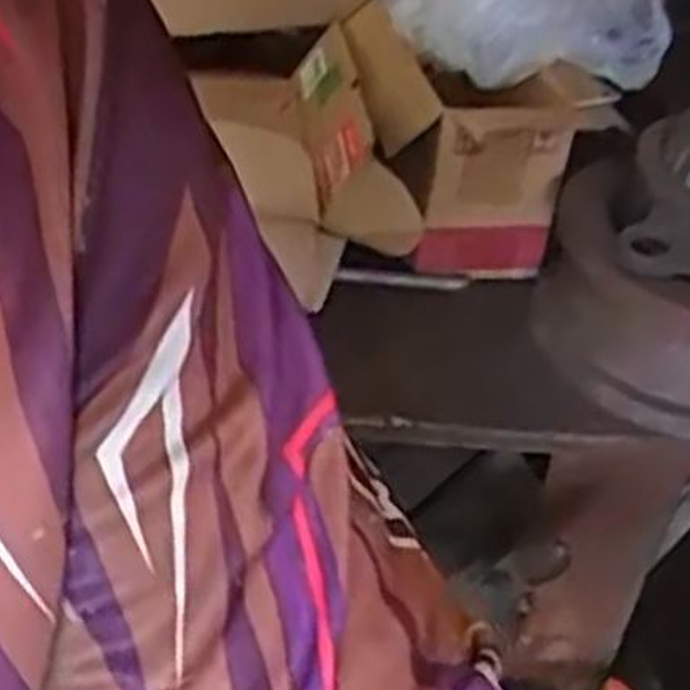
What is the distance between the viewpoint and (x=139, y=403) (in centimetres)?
22.0

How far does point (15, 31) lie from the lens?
194 millimetres

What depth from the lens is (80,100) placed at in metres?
0.20

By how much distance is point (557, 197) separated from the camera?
856mm

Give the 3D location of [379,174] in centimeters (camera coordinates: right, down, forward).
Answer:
(2.3, -11.5, 80.4)

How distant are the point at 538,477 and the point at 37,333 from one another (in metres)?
0.89

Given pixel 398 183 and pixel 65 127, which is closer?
pixel 65 127

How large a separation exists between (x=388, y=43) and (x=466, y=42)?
6.0cm

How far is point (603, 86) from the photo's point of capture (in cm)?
90.1

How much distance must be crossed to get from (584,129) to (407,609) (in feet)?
2.09

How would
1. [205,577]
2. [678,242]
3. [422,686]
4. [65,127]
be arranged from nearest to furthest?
[65,127], [205,577], [422,686], [678,242]

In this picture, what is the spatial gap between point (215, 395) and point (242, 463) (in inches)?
0.57

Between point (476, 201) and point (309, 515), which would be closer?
point (309, 515)

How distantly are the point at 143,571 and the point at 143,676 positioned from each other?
2.1 centimetres

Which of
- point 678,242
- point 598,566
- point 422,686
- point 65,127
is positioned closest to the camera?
point 65,127

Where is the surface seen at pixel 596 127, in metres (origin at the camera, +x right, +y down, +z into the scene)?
(0.176, -0.152, 0.837)

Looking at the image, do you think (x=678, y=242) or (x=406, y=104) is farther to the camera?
(x=406, y=104)

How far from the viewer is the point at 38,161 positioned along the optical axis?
197 millimetres

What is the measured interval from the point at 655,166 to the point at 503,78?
14.9 centimetres

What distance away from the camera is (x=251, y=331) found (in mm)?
244

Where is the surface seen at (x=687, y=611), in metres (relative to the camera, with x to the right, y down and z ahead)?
(0.379, 0.295, 1.314)

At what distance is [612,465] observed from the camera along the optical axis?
0.97m

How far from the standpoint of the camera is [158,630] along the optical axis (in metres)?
0.23
